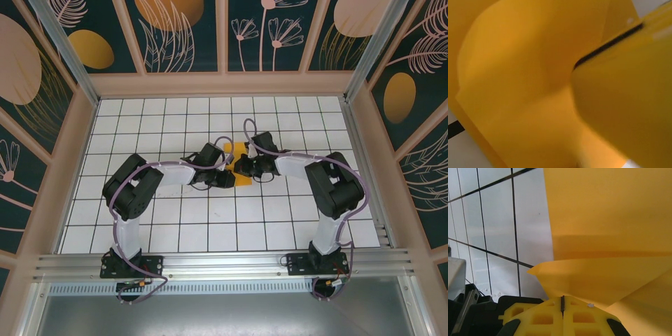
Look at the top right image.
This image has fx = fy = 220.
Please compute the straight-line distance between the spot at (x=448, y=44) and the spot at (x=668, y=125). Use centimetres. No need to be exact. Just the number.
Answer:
7
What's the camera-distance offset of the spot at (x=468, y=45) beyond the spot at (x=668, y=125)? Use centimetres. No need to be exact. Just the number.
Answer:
4
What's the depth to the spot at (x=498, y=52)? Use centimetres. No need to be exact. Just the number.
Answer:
8
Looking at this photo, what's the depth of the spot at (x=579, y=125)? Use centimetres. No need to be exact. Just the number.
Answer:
10
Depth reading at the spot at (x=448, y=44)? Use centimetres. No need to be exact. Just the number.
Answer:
7
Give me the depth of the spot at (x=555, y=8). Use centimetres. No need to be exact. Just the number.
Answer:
9
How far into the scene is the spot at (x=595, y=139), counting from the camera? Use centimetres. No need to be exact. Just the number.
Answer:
10
